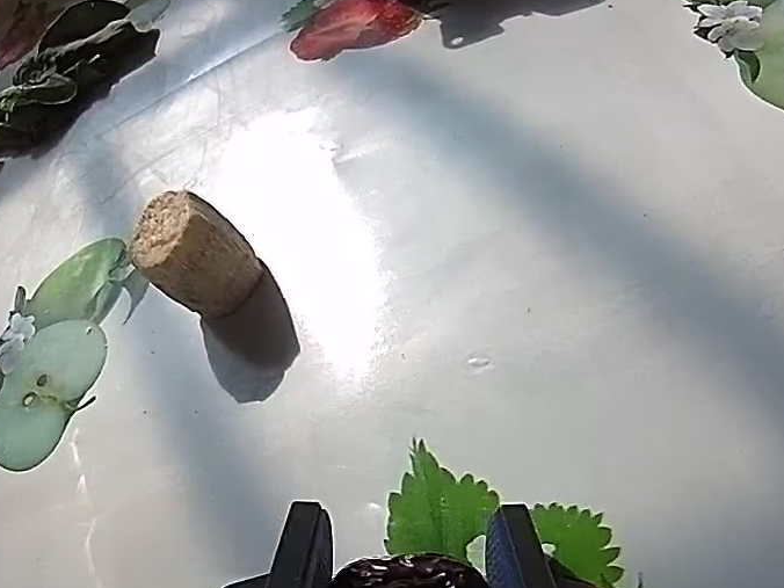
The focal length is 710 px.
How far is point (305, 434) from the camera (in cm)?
16.3
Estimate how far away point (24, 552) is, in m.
0.181
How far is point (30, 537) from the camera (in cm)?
18.3
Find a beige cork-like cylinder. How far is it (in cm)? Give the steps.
Location: (189, 252)
Opposite edges: (161, 289), (226, 219)
Size in pixels = sqrt((226 - 161)**2 + (289 - 219)**2) = 96 px
Actual size ~ 2.6 cm
Depth = focal length * actual size / size in pixels = 710 * 2.6 / 96 = 19.2 cm
